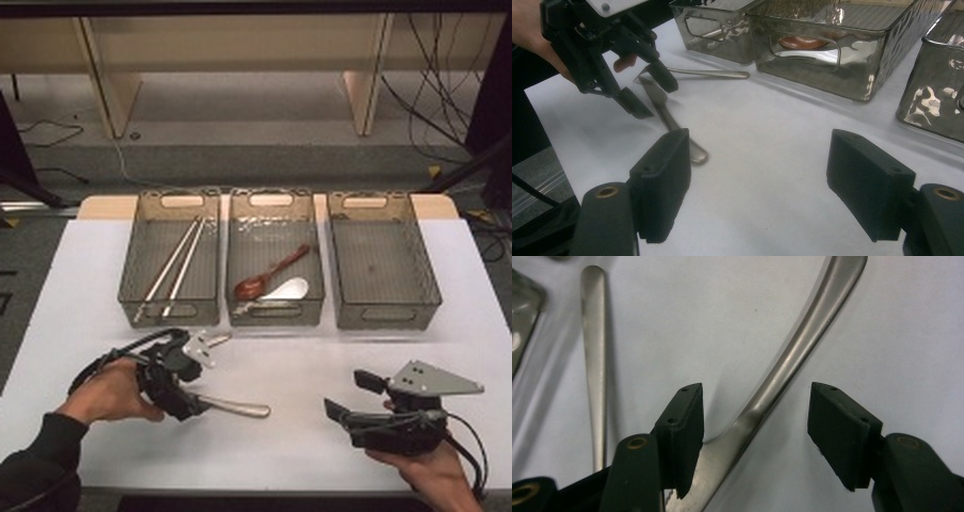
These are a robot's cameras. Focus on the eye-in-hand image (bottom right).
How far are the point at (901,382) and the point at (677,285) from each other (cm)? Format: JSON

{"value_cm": 13.1}

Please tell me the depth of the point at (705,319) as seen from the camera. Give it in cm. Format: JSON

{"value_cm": 12.5}

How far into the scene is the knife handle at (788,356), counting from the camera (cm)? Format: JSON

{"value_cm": 12.2}

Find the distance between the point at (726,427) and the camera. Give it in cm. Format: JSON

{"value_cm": 12.0}

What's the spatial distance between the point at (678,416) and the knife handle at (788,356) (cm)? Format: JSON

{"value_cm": 7.1}

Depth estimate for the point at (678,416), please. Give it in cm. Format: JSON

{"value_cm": 7.3}

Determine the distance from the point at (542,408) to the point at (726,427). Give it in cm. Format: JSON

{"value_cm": 10.0}

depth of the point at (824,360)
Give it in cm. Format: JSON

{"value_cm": 12.2}

